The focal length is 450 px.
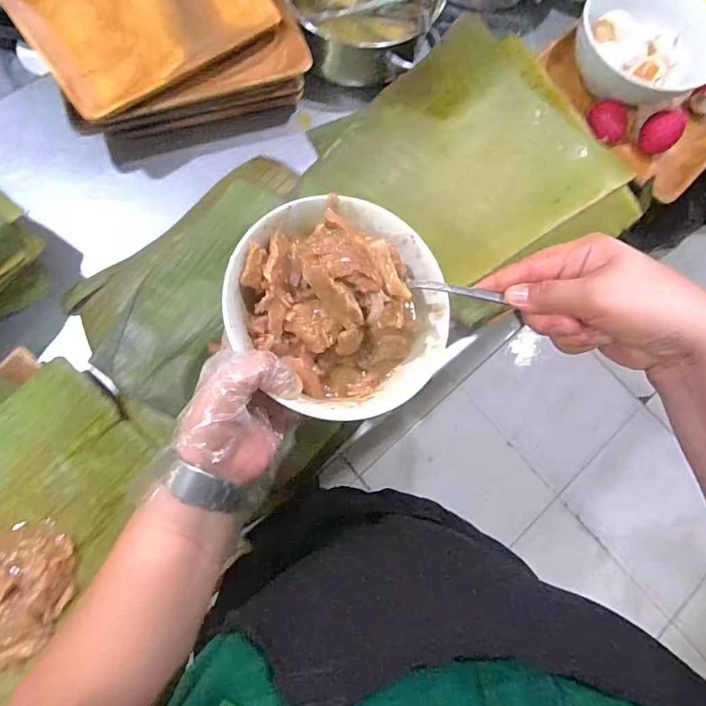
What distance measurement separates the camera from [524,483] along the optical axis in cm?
148.6

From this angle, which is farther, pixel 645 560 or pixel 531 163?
pixel 645 560

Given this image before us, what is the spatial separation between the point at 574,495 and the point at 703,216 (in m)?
0.937

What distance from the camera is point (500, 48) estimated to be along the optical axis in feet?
1.911

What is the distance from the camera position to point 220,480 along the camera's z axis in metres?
0.301

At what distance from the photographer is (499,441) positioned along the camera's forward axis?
1.485 meters

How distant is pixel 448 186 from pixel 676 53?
355 millimetres

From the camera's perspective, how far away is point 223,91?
504 mm

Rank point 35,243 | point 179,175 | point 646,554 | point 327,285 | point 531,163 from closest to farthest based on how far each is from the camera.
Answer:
point 327,285 < point 35,243 < point 179,175 < point 531,163 < point 646,554

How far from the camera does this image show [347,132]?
0.532 meters

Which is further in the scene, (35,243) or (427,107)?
(427,107)

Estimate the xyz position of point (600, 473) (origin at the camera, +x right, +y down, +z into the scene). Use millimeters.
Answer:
(689, 326, 1413)

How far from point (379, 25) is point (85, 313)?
0.510m

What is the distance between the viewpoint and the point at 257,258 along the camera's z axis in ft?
1.073

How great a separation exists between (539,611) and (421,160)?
466 millimetres

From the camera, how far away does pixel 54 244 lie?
1.506 feet

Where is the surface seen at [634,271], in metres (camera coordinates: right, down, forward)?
(0.164, -0.050, 0.284)

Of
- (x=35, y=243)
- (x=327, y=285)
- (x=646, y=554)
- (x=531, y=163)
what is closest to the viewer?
(x=327, y=285)

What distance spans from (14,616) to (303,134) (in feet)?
1.905

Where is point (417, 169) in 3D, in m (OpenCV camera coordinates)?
(0.078, -0.229, 0.550)

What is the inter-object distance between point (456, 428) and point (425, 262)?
1.180 m

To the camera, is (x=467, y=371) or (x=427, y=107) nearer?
(x=427, y=107)

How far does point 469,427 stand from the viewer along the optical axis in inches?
58.41
